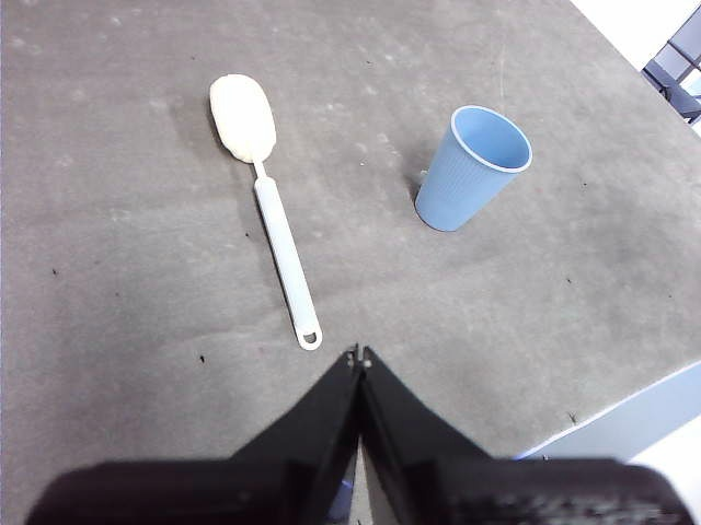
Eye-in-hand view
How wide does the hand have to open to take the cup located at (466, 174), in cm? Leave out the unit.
6.6
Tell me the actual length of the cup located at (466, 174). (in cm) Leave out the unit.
11.7
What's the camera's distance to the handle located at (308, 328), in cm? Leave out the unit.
39.5
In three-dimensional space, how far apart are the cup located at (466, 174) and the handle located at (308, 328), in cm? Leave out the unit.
18.5
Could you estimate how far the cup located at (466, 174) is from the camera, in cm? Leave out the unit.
42.2
